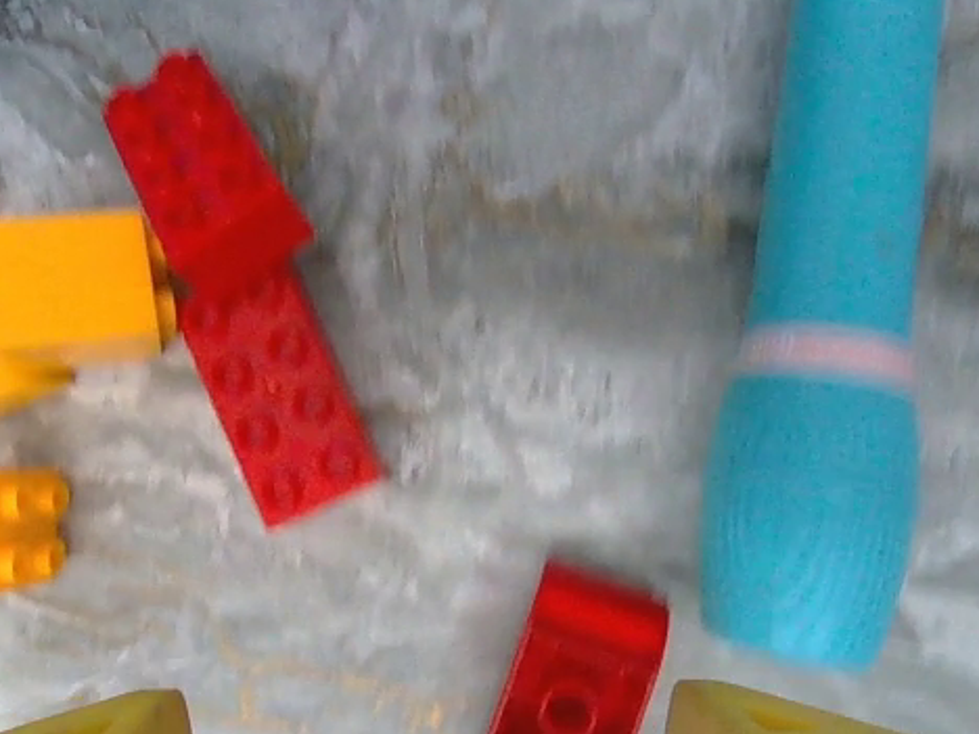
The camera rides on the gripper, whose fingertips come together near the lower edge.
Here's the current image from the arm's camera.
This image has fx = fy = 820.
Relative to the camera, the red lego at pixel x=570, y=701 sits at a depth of 190 millimetres.
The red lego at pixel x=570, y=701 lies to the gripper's right.
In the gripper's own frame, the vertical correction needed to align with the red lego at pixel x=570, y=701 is 69 millimetres down.
